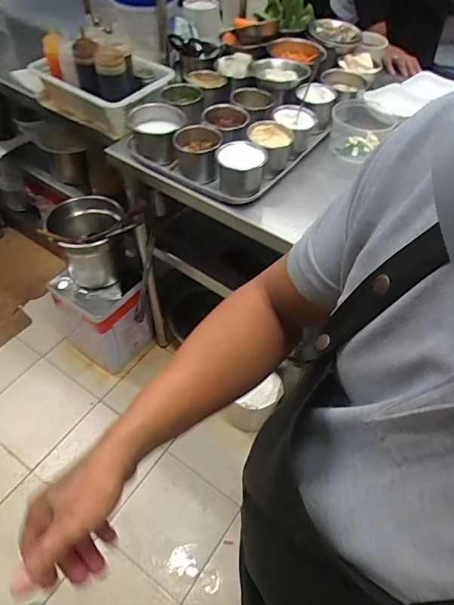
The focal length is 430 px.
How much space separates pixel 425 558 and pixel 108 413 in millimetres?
1423

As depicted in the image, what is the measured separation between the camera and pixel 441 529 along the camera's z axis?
0.21 m

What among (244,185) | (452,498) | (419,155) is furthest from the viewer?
(244,185)

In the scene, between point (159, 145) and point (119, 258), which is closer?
point (159, 145)

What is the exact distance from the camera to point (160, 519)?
1293 mm

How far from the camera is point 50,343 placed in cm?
168.9

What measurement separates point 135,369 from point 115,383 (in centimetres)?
9.6

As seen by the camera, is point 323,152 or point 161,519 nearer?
point 323,152

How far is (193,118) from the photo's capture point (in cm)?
105.3

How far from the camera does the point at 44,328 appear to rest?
1.70 meters

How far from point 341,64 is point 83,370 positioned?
130.9 centimetres

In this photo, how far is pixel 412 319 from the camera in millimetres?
252

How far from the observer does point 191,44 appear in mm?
1268

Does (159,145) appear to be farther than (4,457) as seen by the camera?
No

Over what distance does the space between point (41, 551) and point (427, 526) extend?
0.952 ft

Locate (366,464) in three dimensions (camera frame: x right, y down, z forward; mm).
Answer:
(93, 108, 283)

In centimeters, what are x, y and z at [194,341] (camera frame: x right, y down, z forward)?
(-3.2, 3.9, 42.4)

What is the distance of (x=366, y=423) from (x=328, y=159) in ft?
2.91

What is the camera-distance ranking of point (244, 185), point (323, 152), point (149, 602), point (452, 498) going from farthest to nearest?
1. point (149, 602)
2. point (323, 152)
3. point (244, 185)
4. point (452, 498)

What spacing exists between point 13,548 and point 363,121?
59.61 inches

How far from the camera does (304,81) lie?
3.537 ft

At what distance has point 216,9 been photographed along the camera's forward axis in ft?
4.57

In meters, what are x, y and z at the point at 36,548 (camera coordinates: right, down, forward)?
(-0.154, 0.198, 0.343)
